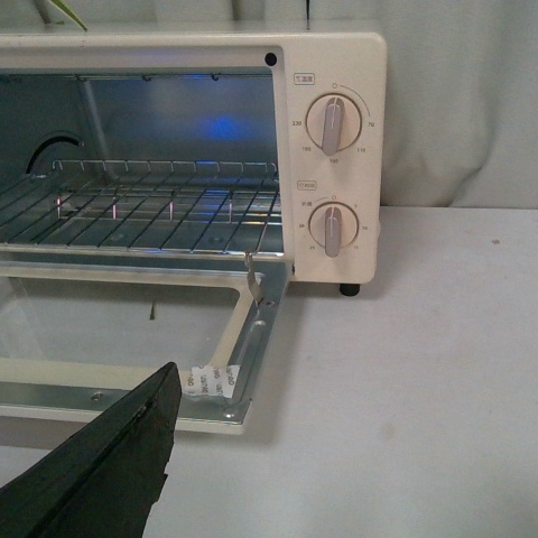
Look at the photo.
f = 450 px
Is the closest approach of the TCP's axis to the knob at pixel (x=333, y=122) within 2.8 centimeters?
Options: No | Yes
Yes
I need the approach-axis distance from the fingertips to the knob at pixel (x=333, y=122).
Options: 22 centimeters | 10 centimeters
22 centimeters
